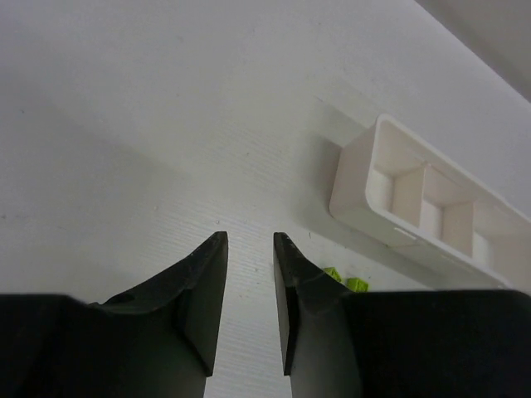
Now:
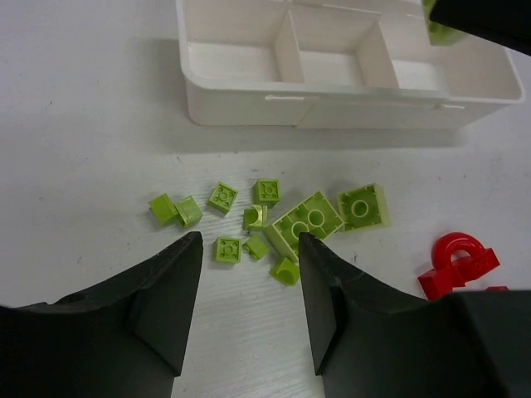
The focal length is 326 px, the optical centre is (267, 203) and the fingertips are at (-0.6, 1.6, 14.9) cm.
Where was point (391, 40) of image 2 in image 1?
[476, 217]
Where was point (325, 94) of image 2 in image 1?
[431, 244]
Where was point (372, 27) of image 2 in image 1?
[467, 202]
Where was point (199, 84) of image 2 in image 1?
[369, 204]
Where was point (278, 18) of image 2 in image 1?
[413, 168]
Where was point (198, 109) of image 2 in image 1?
[346, 211]
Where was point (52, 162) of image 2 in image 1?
[233, 197]
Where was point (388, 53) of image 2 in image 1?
[472, 226]
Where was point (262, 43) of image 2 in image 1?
[389, 174]
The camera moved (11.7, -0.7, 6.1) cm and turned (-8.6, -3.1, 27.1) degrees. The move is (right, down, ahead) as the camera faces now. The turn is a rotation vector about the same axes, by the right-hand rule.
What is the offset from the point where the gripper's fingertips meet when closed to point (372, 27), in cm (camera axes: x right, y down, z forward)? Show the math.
In image 1: (467, 202)
Lens distortion: small
Without the rotation = (467, 202) rotated by (8.6, 3.1, -27.1) degrees = (463, 51)
Shift in x = 463 - 372 = 91 px
Pixels from centre = 463 - 267 = 196 px
Depth = (focal length * move right - pixels from centre * move ahead) / shift = (326 * 11.7 - 196 * 6.1) / 91 = (3814.2 - 1195.6) / 91 = 2618.6 / 91 = 28.8 cm
Right of the camera: about 9.4 cm
Down from the camera: about -15.8 cm
Offset = (right, down, depth) - fingertips = (9.4, -15.8, 28.8) - (-0.6, 1.6, 14.9) = (10.0, -17.4, 13.9) cm
Is that point where the fingertips would close? no
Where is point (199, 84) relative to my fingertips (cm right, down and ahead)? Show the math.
In image 1: (369, 204)
Lens distortion: small
Without the rotation = (369, 204) rotated by (8.6, 3.1, -27.1) degrees = (368, 103)
Shift in x = 368 - 199 = 169 px
Pixels from centre = 368 - 267 = 101 px
Depth = (focal length * move right - pixels from centre * move ahead) / shift = (326 * 11.7 - 101 * 6.1) / 169 = (3814.2 - 616.1) / 169 = 3198.1 / 169 = 18.9 cm
Right of the camera = (x - centre x) * depth / focal length = (199 - 267) * 18.9 / 326 = -3.9 cm
Down from the camera = (y - centre y) * depth / focal length = (84 - 203) * 18.9 / 326 = -6.9 cm
Offset = (right, down, depth) - fingertips = (-3.9, -6.9, 18.9) - (-0.6, 1.6, 14.9) = (-3.3, -8.5, 4.0) cm
Is that point where the fingertips would close? no
